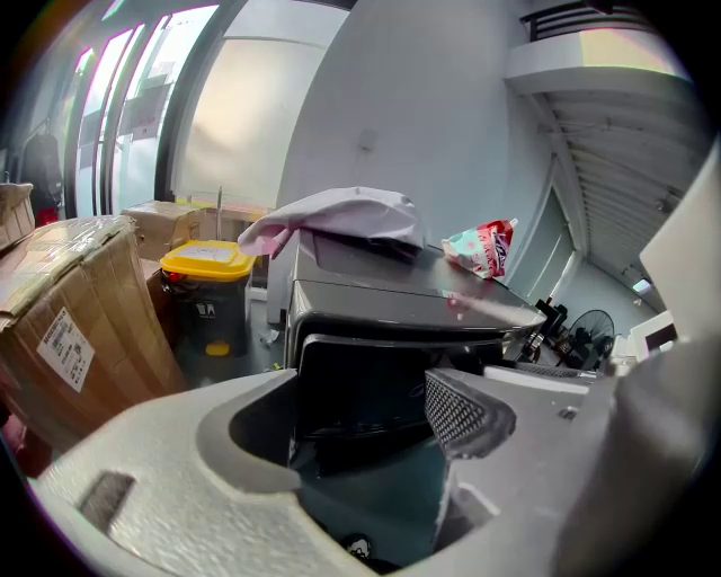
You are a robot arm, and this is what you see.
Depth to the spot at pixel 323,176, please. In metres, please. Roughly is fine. 0.77 metres.
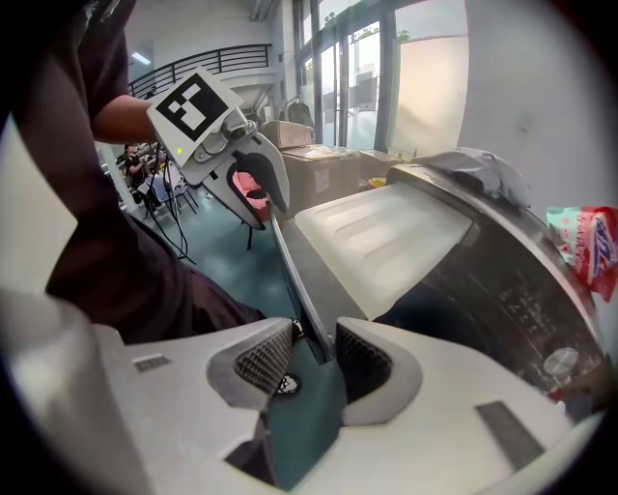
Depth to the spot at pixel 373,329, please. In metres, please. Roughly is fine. 0.07 metres.
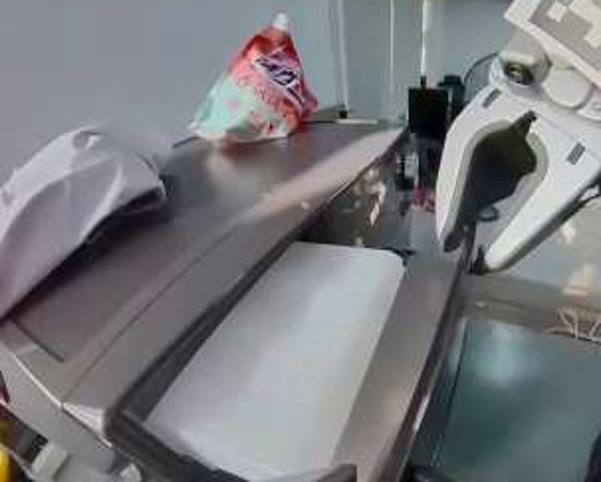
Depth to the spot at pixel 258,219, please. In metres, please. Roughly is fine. 0.24 metres.
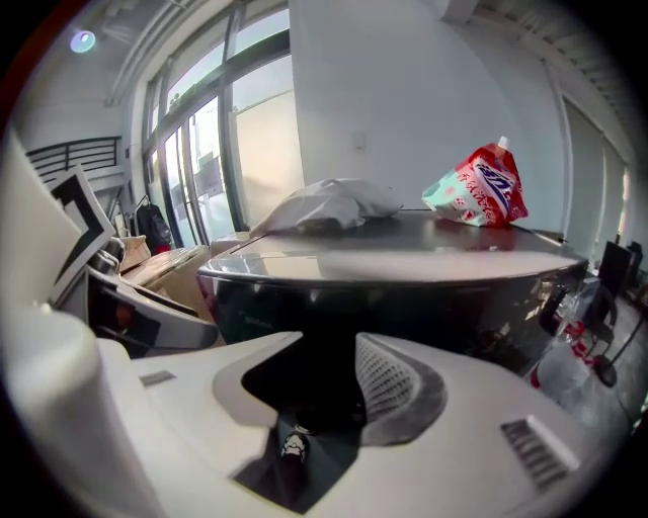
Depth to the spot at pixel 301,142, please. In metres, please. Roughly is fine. 0.84 metres.
